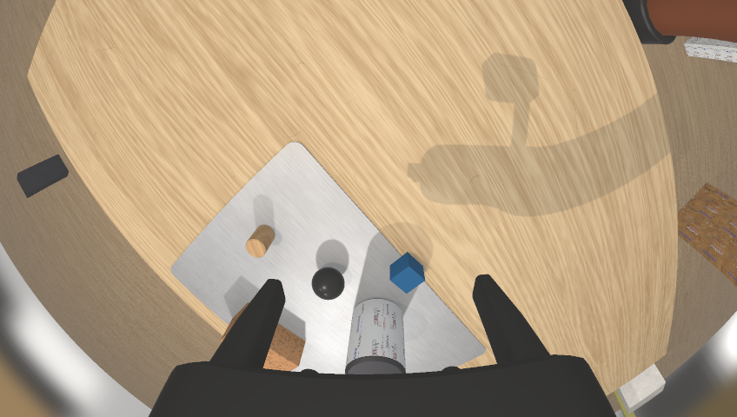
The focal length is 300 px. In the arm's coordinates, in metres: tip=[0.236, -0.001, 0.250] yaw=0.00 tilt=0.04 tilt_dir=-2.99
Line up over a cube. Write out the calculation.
Cube: at (407, 273)
Spot straight below the gripper: (382, 156)
Offset right in the image ≈ 0.028 m
Offset up in the image ≈ -0.134 m
Image right, in the arm's axes = (cos(yaw), sin(yaw)) = (cos(0.00), sin(0.00)) = (1.000, 0.000)
Image up, in the arm's axes = (-sin(yaw), cos(yaw)) = (0.000, 1.000)
Move = offset right · image right + offset up · image up = 0.028 · (1.000, 0.000) + (-0.134) · (0.000, 1.000) = (0.028, -0.134) m
Goal = tip + move = (0.236, -0.001) + (0.028, -0.134) = (0.264, -0.135) m
Length of the move = √(0.028² + (-0.134)²) = 0.137 m
Lined up to begin with (within 0.02 m)? 0.137 ≥ 0.02, so no
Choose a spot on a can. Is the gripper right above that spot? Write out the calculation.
Can: at (376, 339)
Spot straight below the gripper: (382, 156)
Offset right in the image ≈ -0.008 m
Offset up in the image ≈ -0.198 m
Image right, in the arm's axes = (cos(yaw), sin(yaw)) = (cos(0.00), sin(0.00)) = (1.000, 0.000)
Image up, in the arm's axes = (-sin(yaw), cos(yaw)) = (0.000, 1.000)
Move = offset right · image right + offset up · image up = -0.008 · (1.000, 0.000) + (-0.198) · (0.000, 1.000) = (-0.008, -0.198) m
Goal = tip + move = (0.236, -0.001) + (-0.008, -0.198) = (0.228, -0.199) m
Length of the move = √((-0.008)² + (-0.198)²) = 0.198 m
Lined up (within 0.02 m)? 0.198 ≥ 0.02, so no
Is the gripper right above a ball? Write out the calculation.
Ball: at (328, 283)
Spot straight below the gripper: (382, 156)
Offset right in the image ≈ -0.068 m
Offset up in the image ≈ -0.145 m
Image right, in the arm's axes = (cos(yaw), sin(yaw)) = (cos(0.00), sin(0.00)) = (1.000, 0.000)
Image up, in the arm's axes = (-sin(yaw), cos(yaw)) = (0.000, 1.000)
Move = offset right · image right + offset up · image up = -0.068 · (1.000, 0.000) + (-0.145) · (0.000, 1.000) = (-0.068, -0.145) m
Goal = tip + move = (0.236, -0.001) + (-0.068, -0.145) = (0.168, -0.146) m
Length of the move = √((-0.068)² + (-0.145)²) = 0.160 m
Lined up (within 0.02 m)? 0.160 ≥ 0.02, so no
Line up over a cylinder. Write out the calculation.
Cylinder: at (260, 241)
Spot straight below the gripper: (382, 156)
Offset right in the image ≈ -0.144 m
Offset up in the image ≈ -0.087 m
Image right, in the arm's axes = (cos(yaw), sin(yaw)) = (cos(0.00), sin(0.00)) = (1.000, 0.000)
Image up, in the arm's axes = (-sin(yaw), cos(yaw)) = (0.000, 1.000)
Move = offset right · image right + offset up · image up = -0.144 · (1.000, 0.000) + (-0.087) · (0.000, 1.000) = (-0.144, -0.087) m
Goal = tip + move = (0.236, -0.001) + (-0.144, -0.087) = (0.092, -0.088) m
Length of the move = √((-0.144)² + (-0.087)²) = 0.168 m
Lined up to begin with (within 0.02 m)? 0.168 ≥ 0.02, so no
